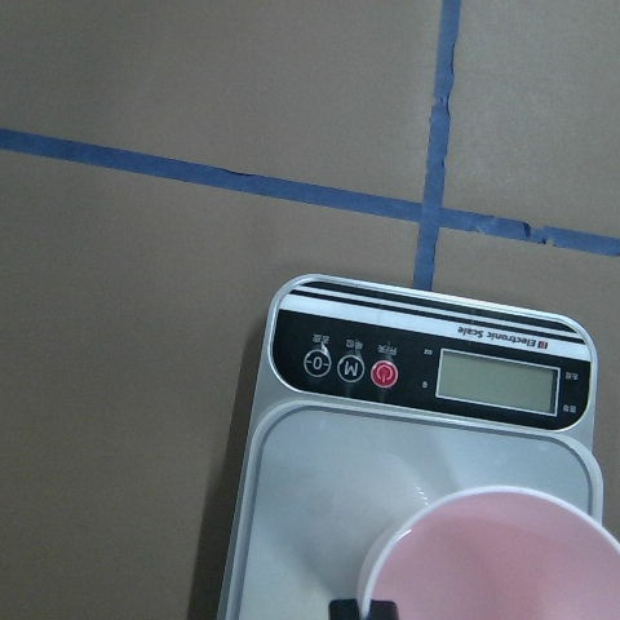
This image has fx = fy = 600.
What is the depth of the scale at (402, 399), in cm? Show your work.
Physical span ≈ 14.6 cm
Opposite edges: (247, 443), (600, 500)
Span in pixels = sqrt((600 - 247)^2 + (500 - 443)^2) = 358 px
Distance = focal length * physical span / span in pixels = 600 * 14.6 / 358 = 24.5 cm
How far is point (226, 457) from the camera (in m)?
0.266
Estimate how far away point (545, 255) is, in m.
0.297
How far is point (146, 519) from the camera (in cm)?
25.9
